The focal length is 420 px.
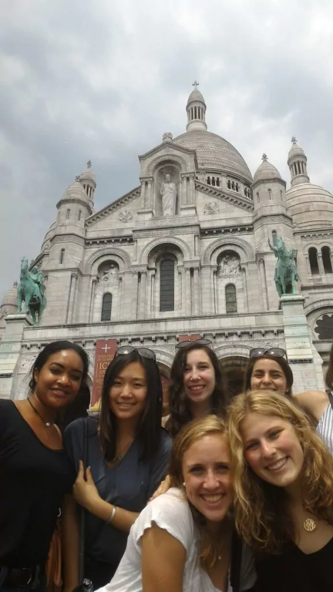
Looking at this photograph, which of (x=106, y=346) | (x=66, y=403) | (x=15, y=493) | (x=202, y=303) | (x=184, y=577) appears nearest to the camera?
(x=184, y=577)

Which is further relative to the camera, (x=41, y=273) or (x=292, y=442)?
(x=41, y=273)

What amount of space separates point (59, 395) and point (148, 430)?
0.79m

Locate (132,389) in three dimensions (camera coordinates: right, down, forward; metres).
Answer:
(-0.28, 0.79, 3.54)

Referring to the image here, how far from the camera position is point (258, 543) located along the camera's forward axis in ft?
8.31

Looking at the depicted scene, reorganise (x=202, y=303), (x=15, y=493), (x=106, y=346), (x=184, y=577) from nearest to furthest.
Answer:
(x=184, y=577)
(x=15, y=493)
(x=106, y=346)
(x=202, y=303)

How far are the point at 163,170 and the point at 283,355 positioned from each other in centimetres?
2335

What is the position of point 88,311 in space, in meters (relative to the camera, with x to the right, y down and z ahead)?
(-4.16, 0.81, 22.41)

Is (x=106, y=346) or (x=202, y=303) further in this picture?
(x=202, y=303)

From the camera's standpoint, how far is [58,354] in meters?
3.60

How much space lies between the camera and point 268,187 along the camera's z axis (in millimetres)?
24469

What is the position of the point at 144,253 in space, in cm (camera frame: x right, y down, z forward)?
(-121, -232, 2303)

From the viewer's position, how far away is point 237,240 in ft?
76.1

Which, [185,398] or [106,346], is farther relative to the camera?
[106,346]

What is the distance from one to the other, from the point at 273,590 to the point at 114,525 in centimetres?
114

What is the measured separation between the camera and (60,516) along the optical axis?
3.28 metres

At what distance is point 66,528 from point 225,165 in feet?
146

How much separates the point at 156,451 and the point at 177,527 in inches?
43.9

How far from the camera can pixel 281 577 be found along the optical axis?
2.50 meters

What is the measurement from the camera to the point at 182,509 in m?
2.42

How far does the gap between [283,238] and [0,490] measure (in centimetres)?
2124

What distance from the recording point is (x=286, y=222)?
908 inches

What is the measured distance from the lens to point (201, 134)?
164 feet
